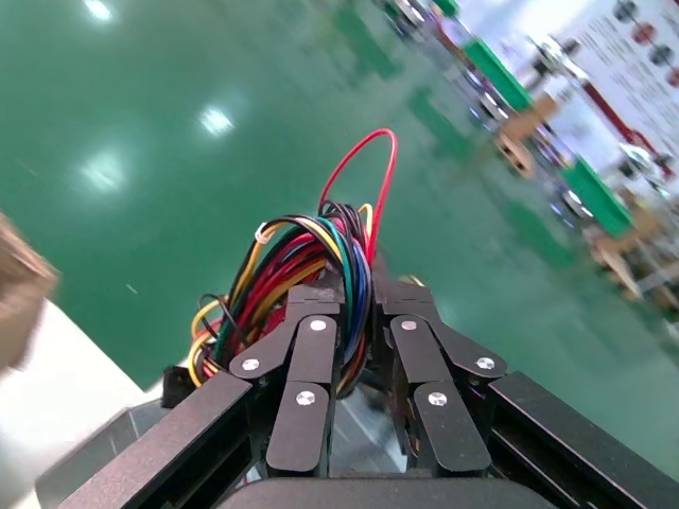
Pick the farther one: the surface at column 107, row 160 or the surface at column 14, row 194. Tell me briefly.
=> That's the surface at column 107, row 160.
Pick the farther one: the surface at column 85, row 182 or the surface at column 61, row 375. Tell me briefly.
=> That's the surface at column 85, row 182.
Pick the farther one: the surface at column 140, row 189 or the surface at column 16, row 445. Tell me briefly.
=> That's the surface at column 140, row 189.
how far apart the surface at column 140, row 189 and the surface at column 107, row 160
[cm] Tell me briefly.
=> 15 cm or so.
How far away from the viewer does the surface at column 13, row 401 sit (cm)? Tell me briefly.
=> Estimated at 53 cm.
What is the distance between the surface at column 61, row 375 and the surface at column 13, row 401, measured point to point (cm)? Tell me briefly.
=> 6 cm
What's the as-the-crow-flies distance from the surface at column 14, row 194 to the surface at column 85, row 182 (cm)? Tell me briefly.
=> About 22 cm apart.
